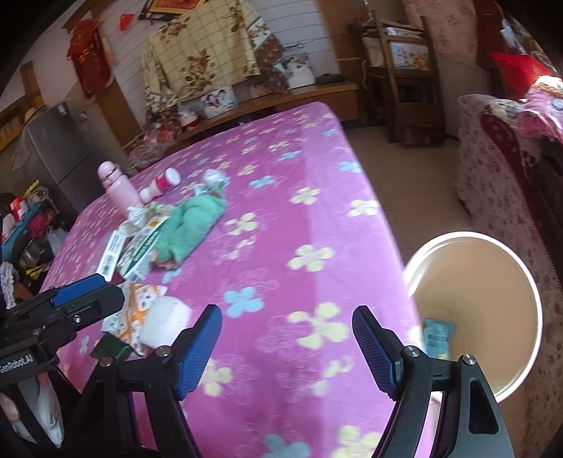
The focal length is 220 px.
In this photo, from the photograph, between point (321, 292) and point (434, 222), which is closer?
point (321, 292)

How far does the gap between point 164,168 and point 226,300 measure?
0.671 metres

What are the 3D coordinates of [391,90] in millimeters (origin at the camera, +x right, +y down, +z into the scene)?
(603, -897, 872)

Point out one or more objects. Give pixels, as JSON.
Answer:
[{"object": "dark green packet", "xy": [110, 346]}, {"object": "flowered sofa", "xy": [500, 183]}, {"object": "cream bin", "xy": [493, 282]}, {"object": "blue packet", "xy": [438, 335]}]

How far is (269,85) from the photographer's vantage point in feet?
3.748

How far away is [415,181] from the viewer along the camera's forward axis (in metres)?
0.877

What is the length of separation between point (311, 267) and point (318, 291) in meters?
0.028

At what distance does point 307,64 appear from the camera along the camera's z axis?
3.739 ft

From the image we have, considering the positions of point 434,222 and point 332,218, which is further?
point 434,222

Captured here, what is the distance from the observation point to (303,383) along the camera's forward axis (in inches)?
5.55

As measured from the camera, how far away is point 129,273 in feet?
0.818

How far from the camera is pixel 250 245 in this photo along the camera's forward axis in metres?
0.254

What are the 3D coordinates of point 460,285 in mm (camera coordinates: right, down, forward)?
(345, 72, 317)

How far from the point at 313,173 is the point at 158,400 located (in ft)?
1.080

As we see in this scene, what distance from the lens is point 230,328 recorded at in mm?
190

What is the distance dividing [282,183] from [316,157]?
0.086m

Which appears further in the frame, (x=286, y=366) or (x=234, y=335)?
(x=234, y=335)

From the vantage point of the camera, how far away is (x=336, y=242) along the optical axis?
22.1 centimetres
